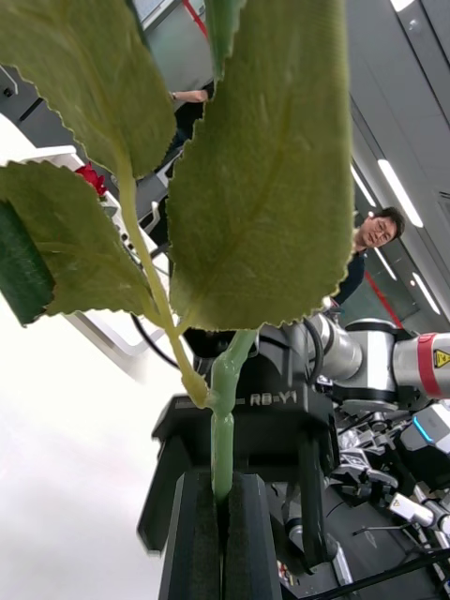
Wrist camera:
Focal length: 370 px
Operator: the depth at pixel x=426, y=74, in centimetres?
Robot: Approx. 355.1 cm.
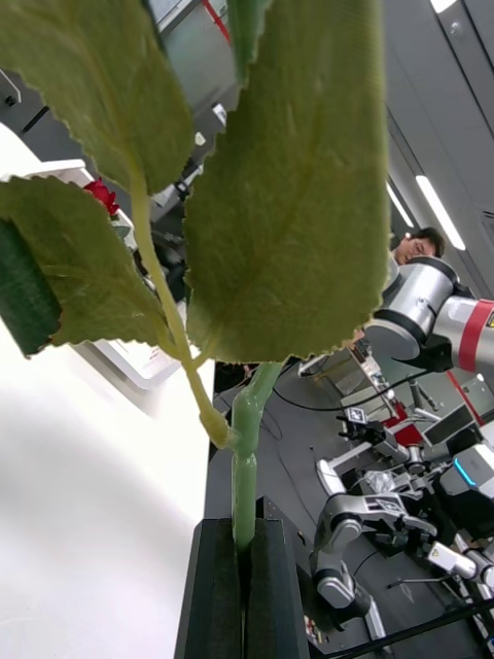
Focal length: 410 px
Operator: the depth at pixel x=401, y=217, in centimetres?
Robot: Approx. 485.9 cm.
